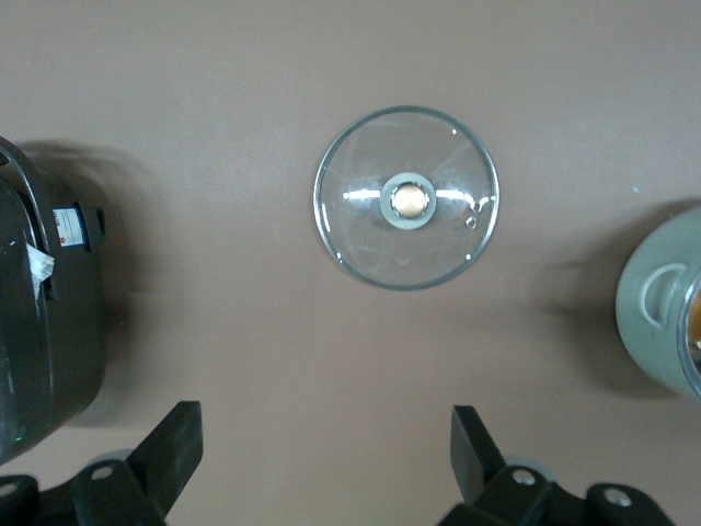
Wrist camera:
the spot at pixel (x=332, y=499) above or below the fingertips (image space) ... below
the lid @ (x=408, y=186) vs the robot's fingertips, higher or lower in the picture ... higher
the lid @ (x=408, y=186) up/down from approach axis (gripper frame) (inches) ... up: 5
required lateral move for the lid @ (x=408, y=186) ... right
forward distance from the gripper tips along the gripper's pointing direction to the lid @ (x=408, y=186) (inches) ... 14
